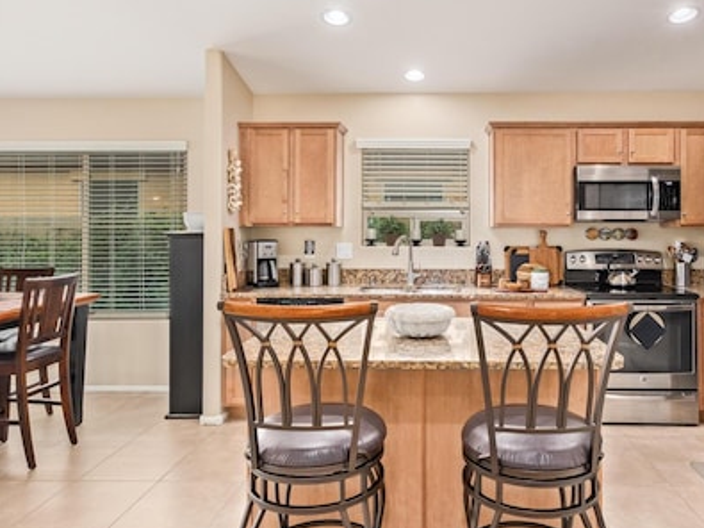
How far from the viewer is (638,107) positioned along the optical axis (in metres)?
4.60

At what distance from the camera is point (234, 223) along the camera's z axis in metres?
4.69

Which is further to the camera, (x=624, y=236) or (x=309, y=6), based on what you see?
(x=624, y=236)

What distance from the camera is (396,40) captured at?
4014 millimetres

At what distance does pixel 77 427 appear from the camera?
4430 mm

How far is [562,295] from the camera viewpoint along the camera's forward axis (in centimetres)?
418

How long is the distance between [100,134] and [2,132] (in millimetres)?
850

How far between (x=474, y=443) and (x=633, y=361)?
262 centimetres

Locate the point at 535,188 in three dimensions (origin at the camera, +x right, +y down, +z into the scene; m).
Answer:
(1.50, -0.62, 4.52)

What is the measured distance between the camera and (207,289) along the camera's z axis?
437 centimetres

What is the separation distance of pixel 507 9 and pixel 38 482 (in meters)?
3.90

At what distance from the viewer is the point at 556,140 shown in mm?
4447

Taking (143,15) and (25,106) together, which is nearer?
(143,15)

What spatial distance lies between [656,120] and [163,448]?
172 inches

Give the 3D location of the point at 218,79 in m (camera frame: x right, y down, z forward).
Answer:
(-0.96, -1.37, 4.32)

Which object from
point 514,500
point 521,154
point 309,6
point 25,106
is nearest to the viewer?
point 514,500

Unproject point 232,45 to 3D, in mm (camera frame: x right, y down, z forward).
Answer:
(-849, -1590, 4229)

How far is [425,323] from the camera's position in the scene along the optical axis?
2.35 m

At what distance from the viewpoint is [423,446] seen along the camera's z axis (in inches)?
90.6

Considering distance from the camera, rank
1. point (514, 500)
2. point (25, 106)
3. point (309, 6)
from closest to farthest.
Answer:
point (514, 500) → point (309, 6) → point (25, 106)

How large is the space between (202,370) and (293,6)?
264 cm

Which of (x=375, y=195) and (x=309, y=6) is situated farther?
(x=375, y=195)

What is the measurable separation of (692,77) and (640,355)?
228cm
